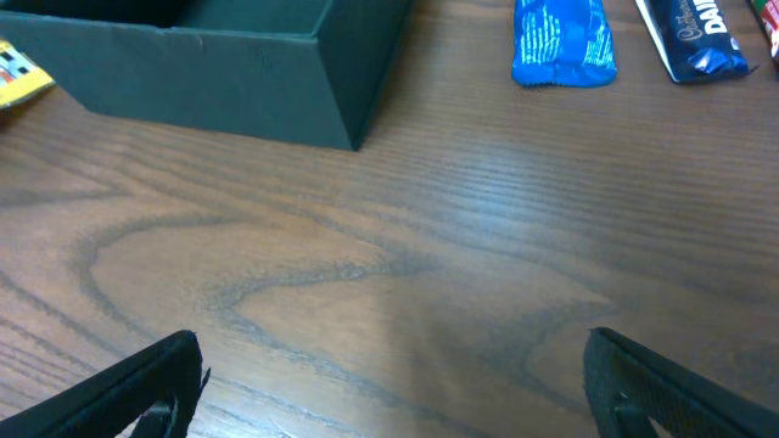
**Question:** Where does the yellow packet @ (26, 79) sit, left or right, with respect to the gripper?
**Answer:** Left for the yellow packet @ (26, 79).

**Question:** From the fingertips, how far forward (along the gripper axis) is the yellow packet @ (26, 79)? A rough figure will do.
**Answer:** Around 24 cm to go.

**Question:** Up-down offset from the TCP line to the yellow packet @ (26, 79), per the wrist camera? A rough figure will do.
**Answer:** 4 cm up.

